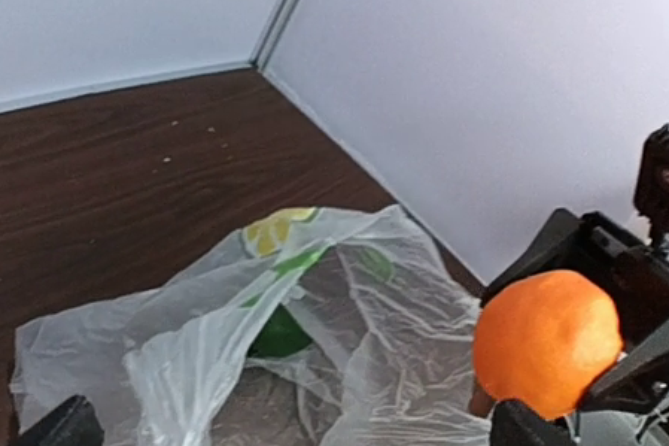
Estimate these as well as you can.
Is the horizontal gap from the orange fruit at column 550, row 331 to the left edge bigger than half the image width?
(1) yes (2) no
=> (1) yes
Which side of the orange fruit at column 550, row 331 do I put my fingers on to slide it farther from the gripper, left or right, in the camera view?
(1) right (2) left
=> (2) left
